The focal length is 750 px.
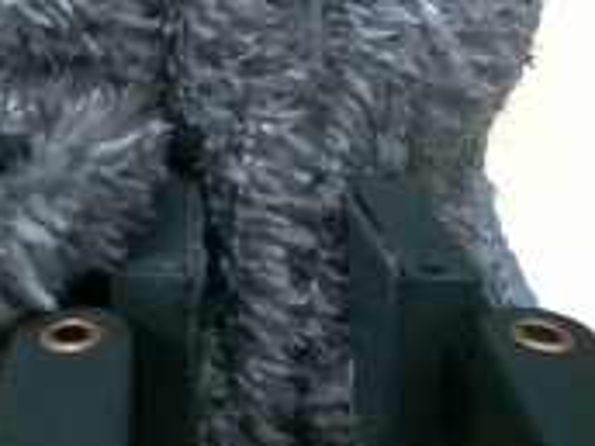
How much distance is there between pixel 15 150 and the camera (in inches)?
3.28

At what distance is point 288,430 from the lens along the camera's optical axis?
3.57 inches

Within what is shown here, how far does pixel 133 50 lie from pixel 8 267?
0.03m

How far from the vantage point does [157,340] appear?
0.245 ft

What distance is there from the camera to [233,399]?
0.09 metres

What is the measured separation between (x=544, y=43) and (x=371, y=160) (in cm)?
17.3

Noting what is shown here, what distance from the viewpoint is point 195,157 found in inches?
3.66

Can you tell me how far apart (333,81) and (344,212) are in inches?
0.67

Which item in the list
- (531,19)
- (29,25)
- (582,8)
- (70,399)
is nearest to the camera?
(70,399)

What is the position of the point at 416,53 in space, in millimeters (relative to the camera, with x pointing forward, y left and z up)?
(98, -15, 22)

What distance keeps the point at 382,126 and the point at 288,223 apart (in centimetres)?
1.9

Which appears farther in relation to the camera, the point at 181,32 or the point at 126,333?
the point at 181,32

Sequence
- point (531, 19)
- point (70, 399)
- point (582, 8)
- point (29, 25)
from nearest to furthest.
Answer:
point (70, 399)
point (29, 25)
point (531, 19)
point (582, 8)

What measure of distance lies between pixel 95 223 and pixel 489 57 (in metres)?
0.06

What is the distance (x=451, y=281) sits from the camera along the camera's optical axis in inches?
3.00

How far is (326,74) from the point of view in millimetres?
96

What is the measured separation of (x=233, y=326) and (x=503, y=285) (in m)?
0.04

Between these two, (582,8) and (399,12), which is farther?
(582,8)

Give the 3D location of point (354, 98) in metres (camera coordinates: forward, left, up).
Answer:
(0.096, -0.007, 0.016)

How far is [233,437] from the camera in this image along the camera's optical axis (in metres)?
0.09

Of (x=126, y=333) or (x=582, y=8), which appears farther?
(x=582, y=8)

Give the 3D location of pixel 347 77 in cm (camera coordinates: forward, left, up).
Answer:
(9.6, -0.6, 1.9)

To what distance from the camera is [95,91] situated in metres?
0.09
